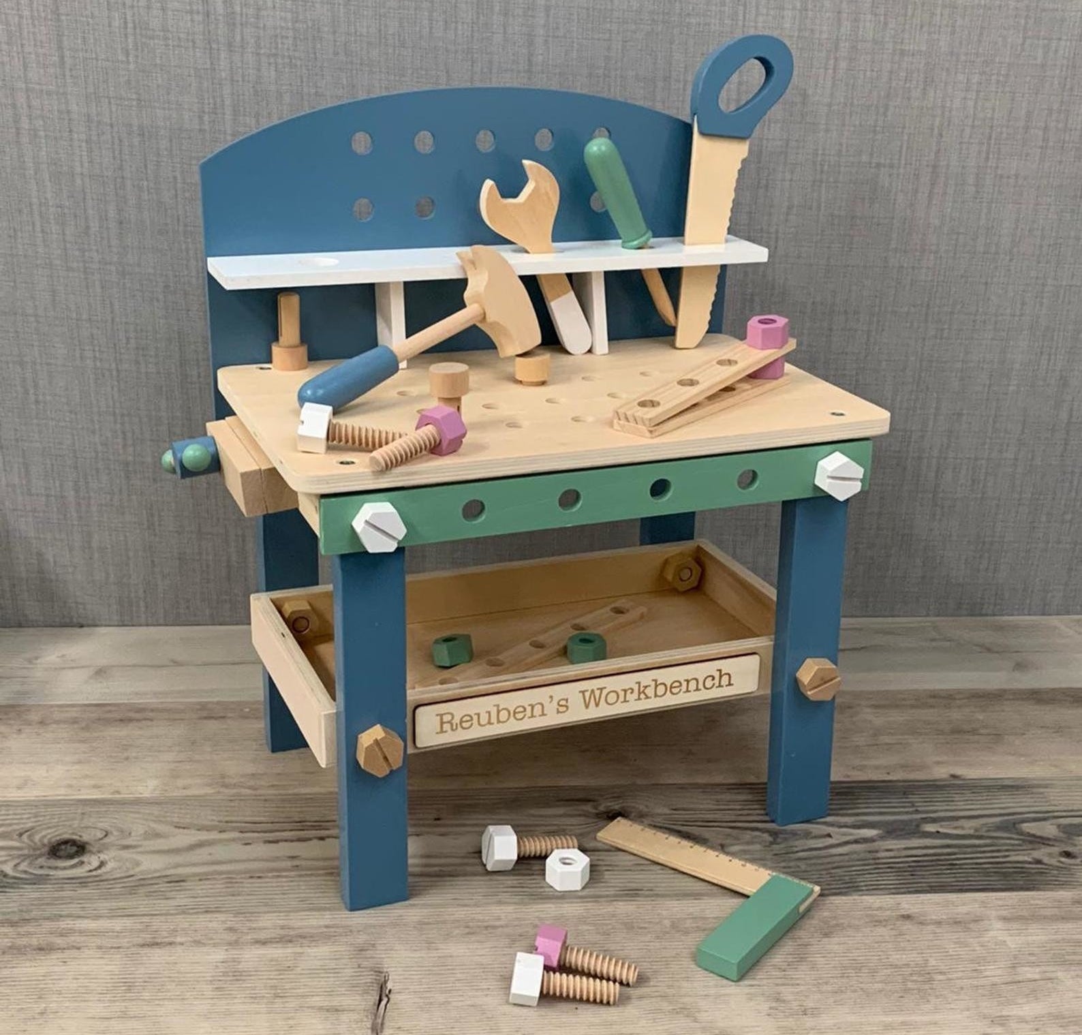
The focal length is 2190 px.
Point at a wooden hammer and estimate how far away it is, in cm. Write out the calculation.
Location: (480, 309)
Edges: (299, 403), (524, 288)
Size in the image = sqrt((524 - 299)^2 + (403 - 288)^2) = 253 px
Actual size: about 16.3 cm
Distance from the camera = focal length * actual size / size in the image = 2190 * 16.3 / 253 = 141.1 cm
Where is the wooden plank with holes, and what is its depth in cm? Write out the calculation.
Location: (551, 642)
Edges: (454, 678), (642, 605)
Size in the image = sqrt((642 - 454)^2 + (678 - 605)^2) = 202 px
Actual size: about 13.7 cm
Distance from the camera = focal length * actual size / size in the image = 2190 * 13.7 / 202 = 148.5 cm
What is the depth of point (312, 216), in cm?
146.3
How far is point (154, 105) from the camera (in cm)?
157.9
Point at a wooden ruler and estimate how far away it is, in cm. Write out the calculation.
Location: (690, 858)
Edges: (601, 830), (813, 899)
Size in the image = sqrt((813 - 601)^2 + (899 - 830)^2) = 223 px
Actual size: about 14.5 cm
Distance from the camera = focal length * actual size / size in the image = 2190 * 14.5 / 223 = 142.4 cm
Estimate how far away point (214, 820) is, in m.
1.461
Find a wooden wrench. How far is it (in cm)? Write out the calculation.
Location: (537, 240)
Edges: (524, 158), (580, 353)
Size in the image = sqrt((580 - 524)^2 + (353 - 158)^2) = 203 px
Actual size: about 13.6 cm
Distance from the camera = focal length * actual size / size in the image = 2190 * 13.6 / 203 = 146.7 cm
